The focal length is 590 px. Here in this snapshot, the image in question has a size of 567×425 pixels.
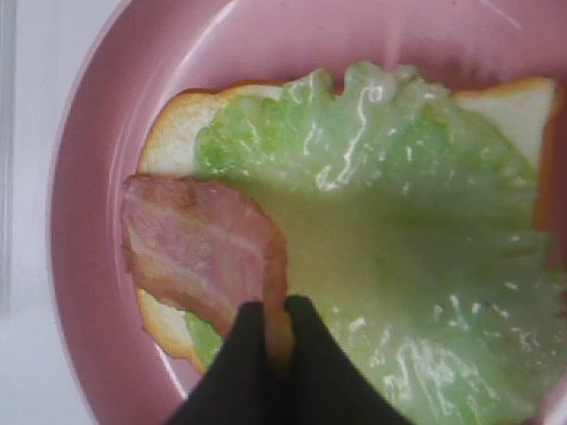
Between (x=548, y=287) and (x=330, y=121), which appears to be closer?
(x=548, y=287)

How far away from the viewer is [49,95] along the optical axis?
256 millimetres

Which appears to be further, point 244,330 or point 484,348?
point 484,348

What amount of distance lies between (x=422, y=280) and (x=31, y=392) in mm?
222

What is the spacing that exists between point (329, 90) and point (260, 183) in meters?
0.034

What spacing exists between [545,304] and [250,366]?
8.1 centimetres

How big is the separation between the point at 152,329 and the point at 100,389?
3.1 cm

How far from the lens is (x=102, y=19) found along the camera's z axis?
235 millimetres

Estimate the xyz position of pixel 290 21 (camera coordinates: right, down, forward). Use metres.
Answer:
(0.002, -0.058, 0.178)

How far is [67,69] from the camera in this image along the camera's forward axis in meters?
0.249

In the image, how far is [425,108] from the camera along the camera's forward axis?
0.145 m

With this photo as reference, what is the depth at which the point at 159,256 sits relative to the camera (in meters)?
0.179

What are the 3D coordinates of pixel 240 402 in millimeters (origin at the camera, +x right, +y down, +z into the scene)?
(-6, 26, 81)

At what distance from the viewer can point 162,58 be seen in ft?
0.646

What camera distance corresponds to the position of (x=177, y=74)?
200mm

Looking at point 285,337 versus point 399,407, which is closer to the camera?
point 285,337

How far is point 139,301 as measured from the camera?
0.676 ft
